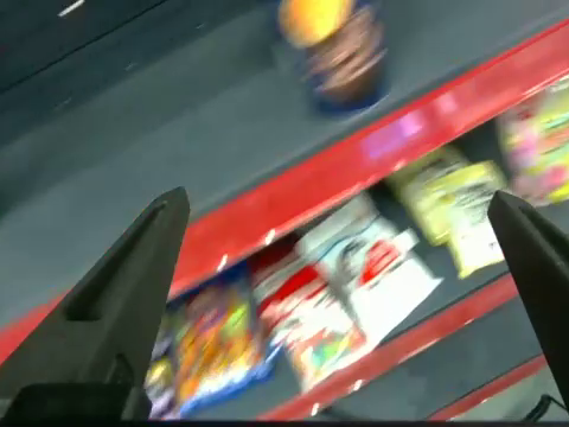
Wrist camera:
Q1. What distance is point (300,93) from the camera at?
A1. 32.8 cm

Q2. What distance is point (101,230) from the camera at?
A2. 31.6 cm

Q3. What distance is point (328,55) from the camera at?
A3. 24.0 cm

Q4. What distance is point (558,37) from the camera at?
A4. 26.7 cm

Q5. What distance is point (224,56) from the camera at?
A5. 42.8 cm

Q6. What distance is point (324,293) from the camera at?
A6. 61.4 cm

